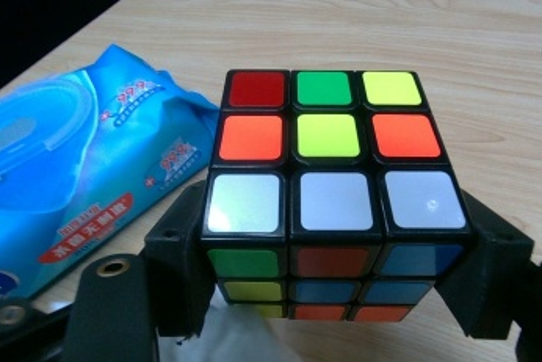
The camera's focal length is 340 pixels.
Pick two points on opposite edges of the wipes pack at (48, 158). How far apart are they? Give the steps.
Real size: about 12.1 cm
Edges: (2, 97), (108, 237)
Apparent size = sqrt((108 - 2)^2 + (237 - 97)^2) = 176 px
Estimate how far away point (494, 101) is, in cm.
24.2
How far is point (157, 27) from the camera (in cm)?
41.8
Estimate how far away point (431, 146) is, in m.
0.08
